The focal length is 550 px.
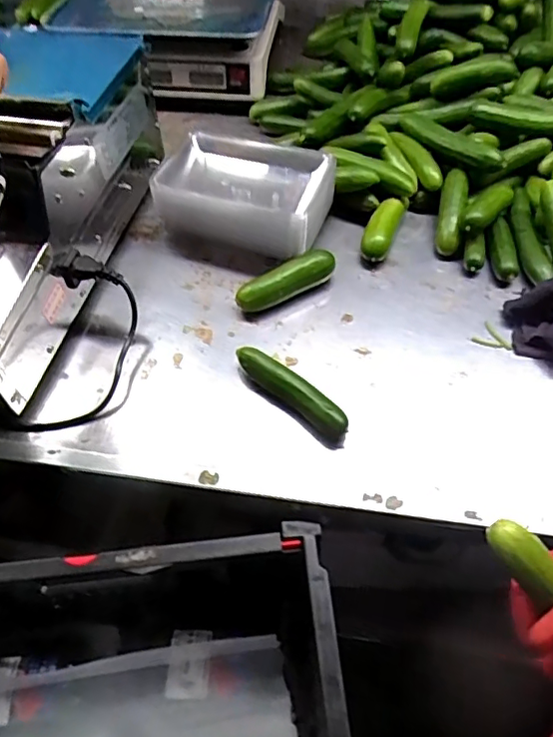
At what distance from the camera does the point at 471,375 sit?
1.898ft

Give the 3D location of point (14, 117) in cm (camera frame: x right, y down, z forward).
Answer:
(-27.1, -25.9, 57.1)

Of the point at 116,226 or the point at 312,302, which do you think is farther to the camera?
the point at 116,226

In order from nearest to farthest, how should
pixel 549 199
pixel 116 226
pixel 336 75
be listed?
pixel 549 199 < pixel 116 226 < pixel 336 75

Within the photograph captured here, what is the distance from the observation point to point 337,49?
3.049ft

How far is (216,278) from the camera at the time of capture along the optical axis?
0.661m

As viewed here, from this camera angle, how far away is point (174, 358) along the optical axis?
0.584 m

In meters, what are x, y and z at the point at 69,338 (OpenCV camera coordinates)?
(-0.230, -0.034, 0.615)

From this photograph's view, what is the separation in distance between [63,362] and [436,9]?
0.754 metres

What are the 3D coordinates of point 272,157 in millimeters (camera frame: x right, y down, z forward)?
(-5, -256, 670)

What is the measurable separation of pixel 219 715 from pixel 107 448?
27.1 cm

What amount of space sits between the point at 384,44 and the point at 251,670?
90.5 centimetres

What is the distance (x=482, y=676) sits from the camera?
0.897m

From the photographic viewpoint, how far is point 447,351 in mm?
586

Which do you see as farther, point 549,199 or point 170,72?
point 170,72

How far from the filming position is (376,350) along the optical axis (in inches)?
23.07

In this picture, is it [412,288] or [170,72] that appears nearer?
[412,288]

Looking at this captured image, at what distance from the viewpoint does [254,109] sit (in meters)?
0.865

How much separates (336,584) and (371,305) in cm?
53.9

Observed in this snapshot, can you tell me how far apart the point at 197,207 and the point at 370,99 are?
1.024 ft

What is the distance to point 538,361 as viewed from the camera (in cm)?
56.9

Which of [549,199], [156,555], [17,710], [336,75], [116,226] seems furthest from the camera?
[336,75]

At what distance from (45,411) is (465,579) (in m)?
0.701
